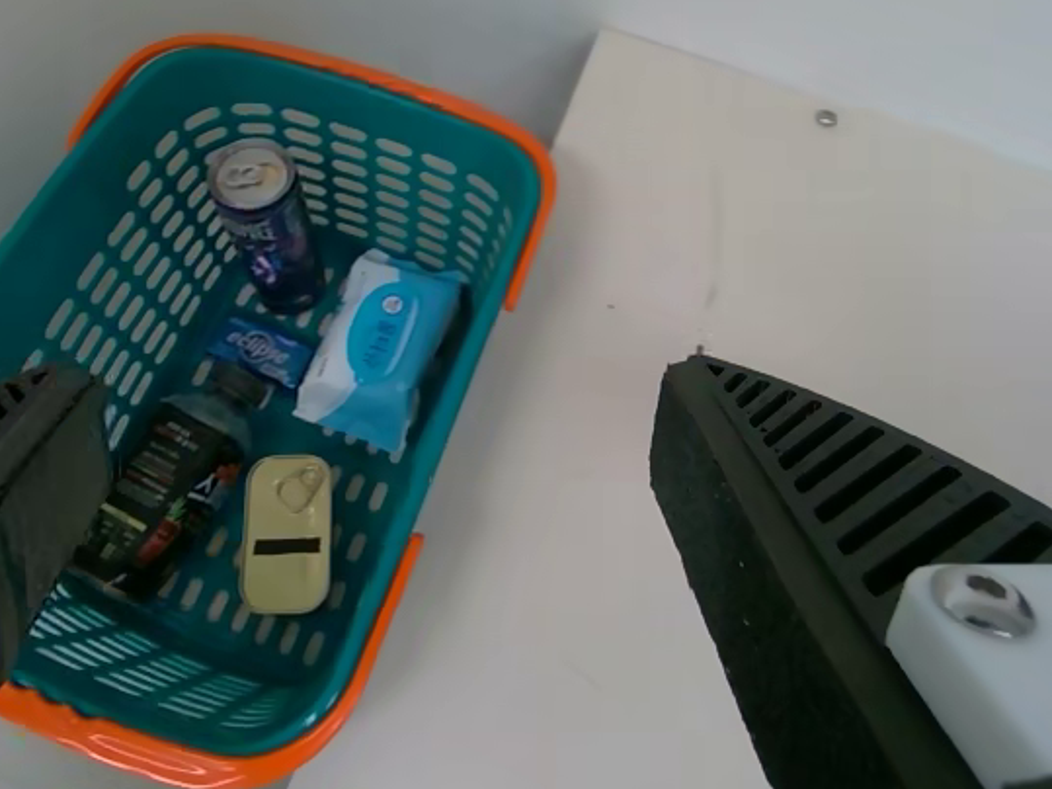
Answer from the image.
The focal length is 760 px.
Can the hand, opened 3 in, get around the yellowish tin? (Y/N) Y
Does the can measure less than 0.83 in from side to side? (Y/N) N
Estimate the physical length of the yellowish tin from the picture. 3.9 in or so.
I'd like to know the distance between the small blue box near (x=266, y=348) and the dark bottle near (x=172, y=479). Best guess: 4.9 in.
